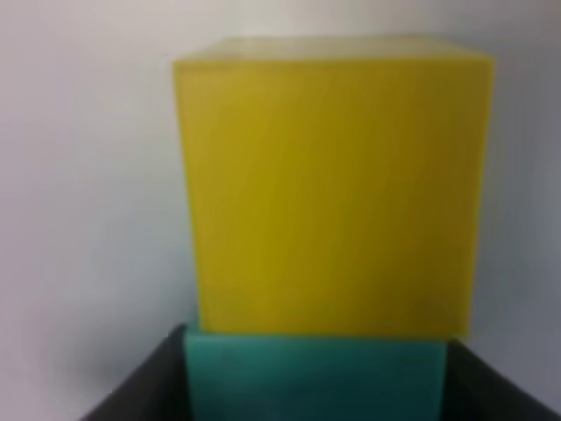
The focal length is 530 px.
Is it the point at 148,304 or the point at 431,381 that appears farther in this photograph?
the point at 148,304

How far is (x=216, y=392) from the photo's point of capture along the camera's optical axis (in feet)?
0.325

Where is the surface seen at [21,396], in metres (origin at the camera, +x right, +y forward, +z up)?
(-0.070, 0.146, -0.050)

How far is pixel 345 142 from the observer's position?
81mm

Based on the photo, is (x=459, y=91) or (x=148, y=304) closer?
(x=459, y=91)

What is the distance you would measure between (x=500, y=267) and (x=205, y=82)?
0.284 feet

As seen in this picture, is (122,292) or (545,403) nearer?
(545,403)

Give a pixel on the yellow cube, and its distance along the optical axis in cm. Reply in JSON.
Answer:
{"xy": [333, 183], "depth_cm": 8.4}

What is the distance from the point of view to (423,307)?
9.1 cm

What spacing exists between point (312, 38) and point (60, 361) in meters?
0.103

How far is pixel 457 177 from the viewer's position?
8.3cm

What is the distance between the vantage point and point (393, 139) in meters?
0.081

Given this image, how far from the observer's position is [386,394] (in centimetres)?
9.8

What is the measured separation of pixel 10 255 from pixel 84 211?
0.023 meters

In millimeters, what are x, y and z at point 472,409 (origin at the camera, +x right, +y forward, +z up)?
(33, 95, -35)

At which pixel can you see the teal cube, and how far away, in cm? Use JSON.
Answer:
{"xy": [316, 377], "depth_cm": 9.7}

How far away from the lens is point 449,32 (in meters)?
0.108

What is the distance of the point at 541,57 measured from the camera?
4.30 inches

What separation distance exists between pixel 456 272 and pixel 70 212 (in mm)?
87
